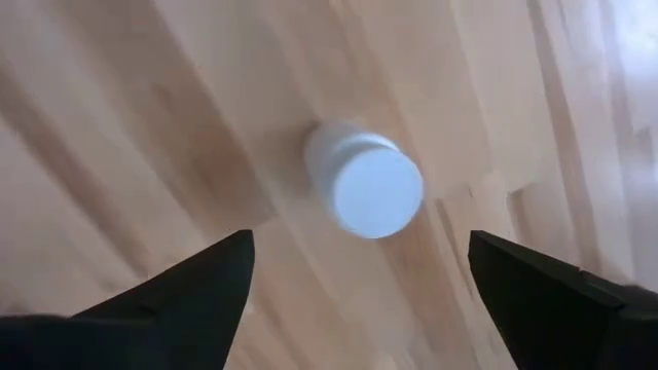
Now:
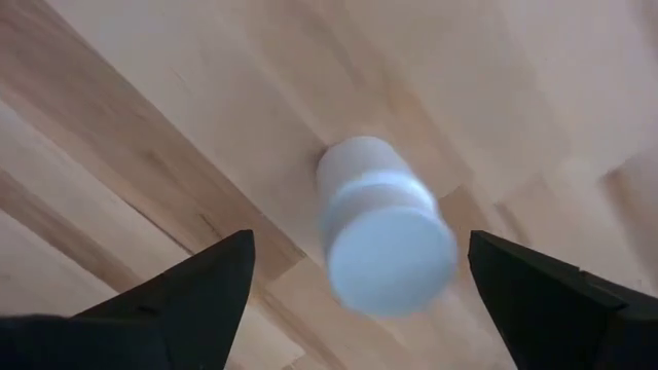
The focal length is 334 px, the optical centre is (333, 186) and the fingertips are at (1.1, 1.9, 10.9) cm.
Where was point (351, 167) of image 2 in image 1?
[347, 131]
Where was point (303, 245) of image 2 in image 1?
[280, 204]
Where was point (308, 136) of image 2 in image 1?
[305, 108]
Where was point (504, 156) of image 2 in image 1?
[447, 162]
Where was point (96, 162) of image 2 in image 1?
[111, 88]
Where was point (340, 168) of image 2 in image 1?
[335, 132]
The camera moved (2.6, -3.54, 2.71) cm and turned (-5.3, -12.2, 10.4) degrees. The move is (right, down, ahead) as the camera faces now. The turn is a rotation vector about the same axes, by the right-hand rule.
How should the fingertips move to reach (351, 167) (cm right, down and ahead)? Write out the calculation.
In image 1: (347, 131)
Lens distortion: small
With the camera's turn undone = (347, 131) rotated by (5.3, 12.2, -10.4) degrees = (407, 88)
Parallax in y = 88 - 167 = -79 px
Pixels from centre = 88 - 186 = -98 px
Depth = (focal length * move down - pixels from centre * move ahead) / parallax = (334 * (-3.54) - (-98) * 2.71) / (-79) = (-1182.36 - (-265.58)) / (-79) = -916.78 / (-79) = 11.6 cm
Right of the camera = (x - centre x) * depth / focal length = (351 - 333) * 11.6 / 334 = 0.6 cm
Down from the camera = (y - centre y) * depth / focal length = (167 - 186) * 11.6 / 334 = -0.7 cm
Offset = (right, down, depth) - fingertips = (0.6, -0.7, 11.6) - (1.1, 1.9, 10.9) = (-0.5, -2.6, 0.7) cm
Between the fingers? no
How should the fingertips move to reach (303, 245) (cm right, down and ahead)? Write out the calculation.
In image 1: (280, 204)
Lens distortion: small
With the camera's turn undone = (280, 204) rotated by (5.3, 12.2, -10.4) degrees = (353, 176)
Parallax in y = 176 - 245 = -69 px
Pixels from centre = 176 - 186 = -10 px
Depth = (focal length * move down - pixels from centre * move ahead) / parallax = (334 * (-3.54) - (-10) * 2.71) / (-69) = (-1182.36 - (-27.1)) / (-69) = -1155.26 / (-69) = 16.7 cm
Right of the camera = (x - centre x) * depth / focal length = (303 - 333) * 16.7 / 334 = -1.5 cm
Down from the camera = (y - centre y) * depth / focal length = (245 - 186) * 16.7 / 334 = 2.9 cm
Offset = (right, down, depth) - fingertips = (-1.5, 2.9, 16.7) - (1.1, 1.9, 10.9) = (-2.6, 1.0, 5.8) cm
Between the fingers? no
